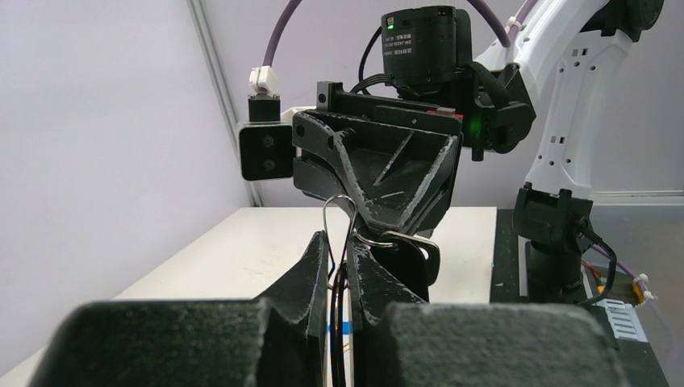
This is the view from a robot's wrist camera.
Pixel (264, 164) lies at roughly 25.9 cm from the camera.
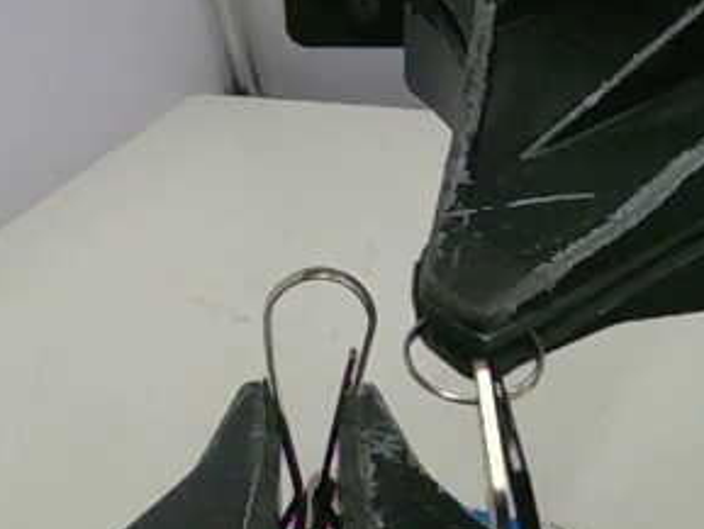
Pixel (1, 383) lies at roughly 65.0 cm from the camera.
